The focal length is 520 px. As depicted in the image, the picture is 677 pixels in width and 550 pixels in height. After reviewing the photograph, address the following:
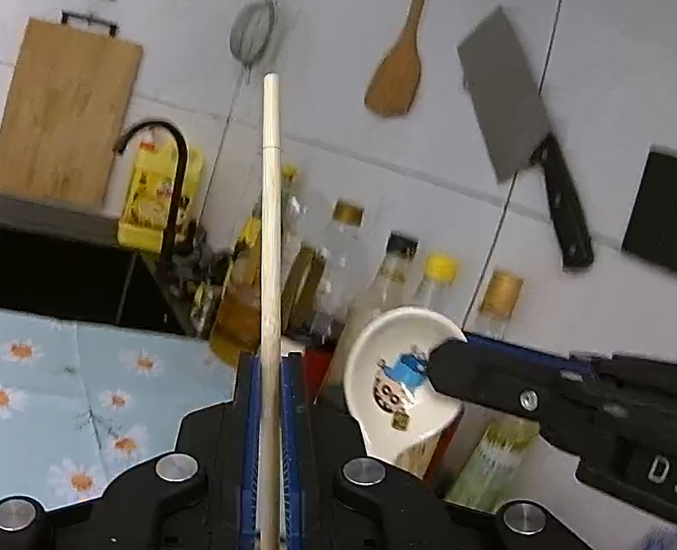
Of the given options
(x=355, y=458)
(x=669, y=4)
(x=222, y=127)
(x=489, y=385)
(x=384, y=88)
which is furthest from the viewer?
(x=222, y=127)

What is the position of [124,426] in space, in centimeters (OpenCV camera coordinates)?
(-20.5, 15.2, 46.2)

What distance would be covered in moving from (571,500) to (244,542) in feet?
1.329

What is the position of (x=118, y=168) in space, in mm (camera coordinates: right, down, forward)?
(-464, -225, 1013)

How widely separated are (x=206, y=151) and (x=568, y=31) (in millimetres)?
862

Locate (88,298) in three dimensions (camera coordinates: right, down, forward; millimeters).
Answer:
(-516, 54, 988)

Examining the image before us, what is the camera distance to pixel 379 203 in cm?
64.9

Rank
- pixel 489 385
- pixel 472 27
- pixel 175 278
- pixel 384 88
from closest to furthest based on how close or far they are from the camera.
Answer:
pixel 489 385
pixel 472 27
pixel 384 88
pixel 175 278

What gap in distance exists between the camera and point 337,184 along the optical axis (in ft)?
2.400

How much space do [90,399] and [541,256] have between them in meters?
0.463

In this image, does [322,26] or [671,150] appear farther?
[322,26]

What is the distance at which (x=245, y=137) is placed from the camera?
1.015 metres

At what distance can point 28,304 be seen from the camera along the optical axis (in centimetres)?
90.4

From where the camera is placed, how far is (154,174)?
1012 mm

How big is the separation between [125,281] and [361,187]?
60.0 cm

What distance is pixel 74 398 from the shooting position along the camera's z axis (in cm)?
46.7

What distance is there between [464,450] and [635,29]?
1.319 ft

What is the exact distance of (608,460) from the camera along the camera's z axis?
102 mm

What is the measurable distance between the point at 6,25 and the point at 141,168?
428 mm

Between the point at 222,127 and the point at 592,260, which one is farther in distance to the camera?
the point at 222,127

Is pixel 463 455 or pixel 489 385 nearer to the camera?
pixel 489 385

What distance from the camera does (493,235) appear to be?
499 millimetres

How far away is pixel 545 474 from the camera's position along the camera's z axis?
405mm
